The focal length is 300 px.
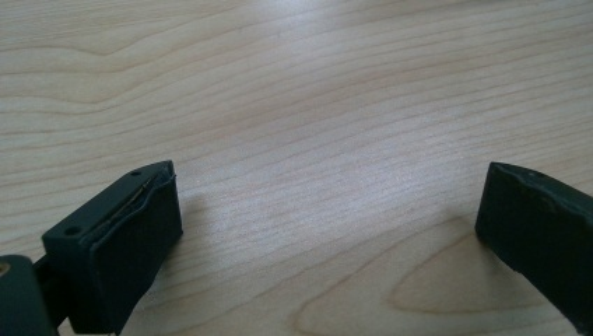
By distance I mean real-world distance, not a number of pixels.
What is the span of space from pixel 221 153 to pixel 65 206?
0.178 ft

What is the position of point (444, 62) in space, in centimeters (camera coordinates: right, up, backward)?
(6.1, 4.4, -12.4)

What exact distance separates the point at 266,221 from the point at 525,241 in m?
0.07

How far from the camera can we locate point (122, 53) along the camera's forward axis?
12.8cm

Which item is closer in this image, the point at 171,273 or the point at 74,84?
the point at 171,273

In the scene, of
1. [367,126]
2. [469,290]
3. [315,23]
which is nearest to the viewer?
[469,290]

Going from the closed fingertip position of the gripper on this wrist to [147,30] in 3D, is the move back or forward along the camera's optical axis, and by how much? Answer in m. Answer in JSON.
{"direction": "forward", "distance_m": 0.022}

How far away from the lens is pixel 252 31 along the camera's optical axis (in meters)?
0.13

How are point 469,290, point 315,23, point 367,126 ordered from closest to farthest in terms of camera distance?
point 469,290 → point 367,126 → point 315,23

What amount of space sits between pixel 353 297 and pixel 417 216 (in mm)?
33

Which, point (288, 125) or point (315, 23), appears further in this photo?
point (315, 23)

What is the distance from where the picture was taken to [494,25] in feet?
0.43

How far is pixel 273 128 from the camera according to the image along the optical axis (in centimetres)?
11.2

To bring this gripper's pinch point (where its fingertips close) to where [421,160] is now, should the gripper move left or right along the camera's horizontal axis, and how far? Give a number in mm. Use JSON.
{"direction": "right", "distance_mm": 34}

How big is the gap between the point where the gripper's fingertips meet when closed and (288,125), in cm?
2.2

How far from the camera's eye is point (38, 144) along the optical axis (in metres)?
0.11

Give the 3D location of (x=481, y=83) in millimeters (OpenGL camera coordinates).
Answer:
(73, 34, -119)

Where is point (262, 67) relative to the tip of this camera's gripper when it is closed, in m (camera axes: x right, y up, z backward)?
(-0.024, 0.043, -0.012)

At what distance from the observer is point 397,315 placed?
8.6 cm

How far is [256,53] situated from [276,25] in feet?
0.06

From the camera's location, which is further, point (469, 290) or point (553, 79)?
point (553, 79)

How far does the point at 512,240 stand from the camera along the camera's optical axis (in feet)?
0.24

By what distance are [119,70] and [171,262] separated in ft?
0.27

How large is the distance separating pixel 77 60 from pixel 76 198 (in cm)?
6.3

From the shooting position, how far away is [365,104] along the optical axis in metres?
0.12

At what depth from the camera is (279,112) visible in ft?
0.38

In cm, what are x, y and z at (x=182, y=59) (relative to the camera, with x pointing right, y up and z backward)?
(-4.8, 4.5, -12.6)
